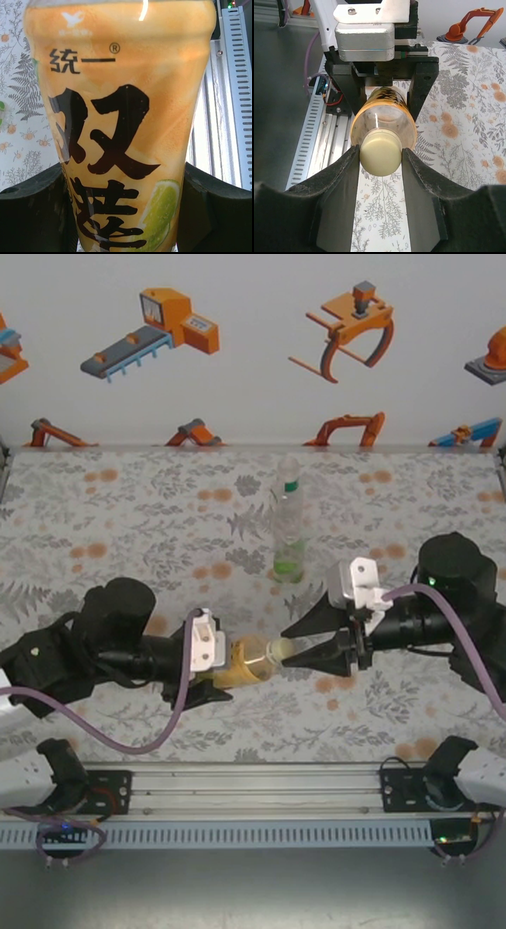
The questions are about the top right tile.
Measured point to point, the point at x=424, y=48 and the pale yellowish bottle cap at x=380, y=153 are 0.120 m apart.
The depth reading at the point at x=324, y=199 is 0.061 m.
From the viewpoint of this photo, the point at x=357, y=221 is 0.434 m away.
